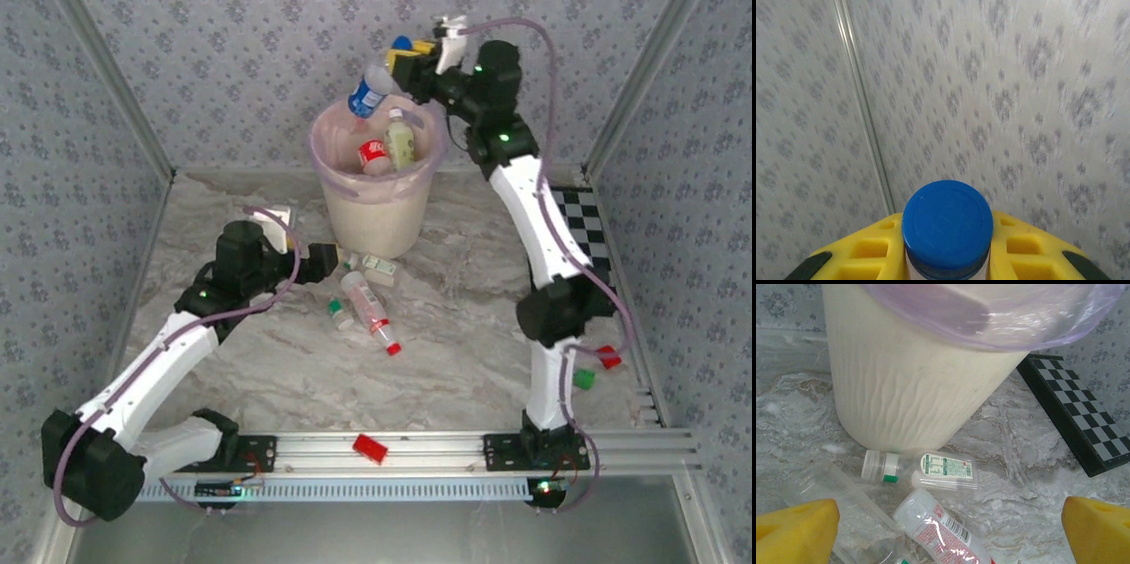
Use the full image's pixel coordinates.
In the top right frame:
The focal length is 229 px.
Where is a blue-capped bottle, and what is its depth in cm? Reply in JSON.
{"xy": [947, 226], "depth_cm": 6.8}
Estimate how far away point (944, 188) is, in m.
0.076
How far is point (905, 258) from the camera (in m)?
0.065
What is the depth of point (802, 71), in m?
0.600
